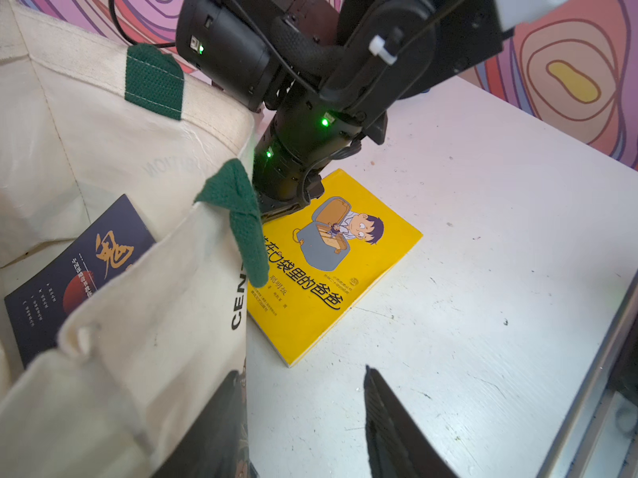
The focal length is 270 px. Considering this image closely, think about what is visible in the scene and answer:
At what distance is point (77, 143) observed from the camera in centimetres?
22.1

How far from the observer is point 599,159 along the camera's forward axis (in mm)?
455

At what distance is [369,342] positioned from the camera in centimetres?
27.8

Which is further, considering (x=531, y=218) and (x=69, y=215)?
(x=531, y=218)

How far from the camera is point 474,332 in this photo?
0.967ft

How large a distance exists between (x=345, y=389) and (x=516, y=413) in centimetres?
15.6

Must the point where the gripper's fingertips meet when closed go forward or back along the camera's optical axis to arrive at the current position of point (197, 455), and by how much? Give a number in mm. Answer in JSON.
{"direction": "back", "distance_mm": 37}

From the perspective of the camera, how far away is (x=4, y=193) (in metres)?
0.218

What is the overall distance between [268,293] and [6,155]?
25.6cm

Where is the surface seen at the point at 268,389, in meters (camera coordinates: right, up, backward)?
(-0.048, -0.131, -0.248)

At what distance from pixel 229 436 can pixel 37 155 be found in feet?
0.965

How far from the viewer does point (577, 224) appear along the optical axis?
38.3cm

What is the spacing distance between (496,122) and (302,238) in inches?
15.99

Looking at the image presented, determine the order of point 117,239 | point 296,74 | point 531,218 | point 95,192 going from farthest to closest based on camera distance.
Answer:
1. point 531,218
2. point 95,192
3. point 117,239
4. point 296,74

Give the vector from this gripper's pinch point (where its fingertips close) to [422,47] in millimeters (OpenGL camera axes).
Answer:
(54, 132, -30)

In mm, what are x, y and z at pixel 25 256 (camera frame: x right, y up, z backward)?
(-324, -18, -272)

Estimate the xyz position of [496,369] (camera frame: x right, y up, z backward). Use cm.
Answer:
(17.3, -12.0, -27.9)

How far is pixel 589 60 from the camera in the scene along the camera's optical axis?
1.519ft

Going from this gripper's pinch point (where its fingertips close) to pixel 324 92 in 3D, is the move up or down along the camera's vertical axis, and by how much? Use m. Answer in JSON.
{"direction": "up", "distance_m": 0.131}

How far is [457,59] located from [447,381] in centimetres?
25.5

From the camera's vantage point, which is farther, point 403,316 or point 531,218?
point 531,218

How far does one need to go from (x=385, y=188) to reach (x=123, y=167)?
312 mm

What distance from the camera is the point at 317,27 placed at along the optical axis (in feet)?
0.495

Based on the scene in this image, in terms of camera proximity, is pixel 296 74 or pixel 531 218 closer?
pixel 296 74

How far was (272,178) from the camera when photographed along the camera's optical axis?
23.2cm

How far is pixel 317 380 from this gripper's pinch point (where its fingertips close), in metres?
0.178

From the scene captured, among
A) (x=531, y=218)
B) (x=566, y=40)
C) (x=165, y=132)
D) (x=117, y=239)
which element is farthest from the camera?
(x=566, y=40)
